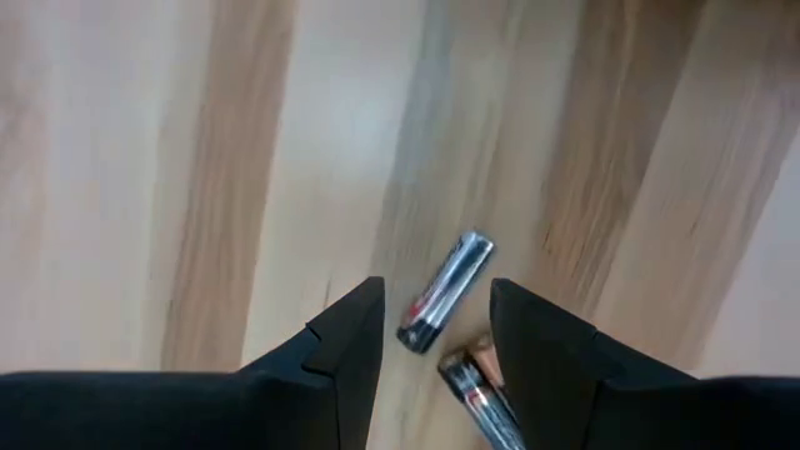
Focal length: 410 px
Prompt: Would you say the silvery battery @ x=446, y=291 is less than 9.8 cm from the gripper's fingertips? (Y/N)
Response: Y

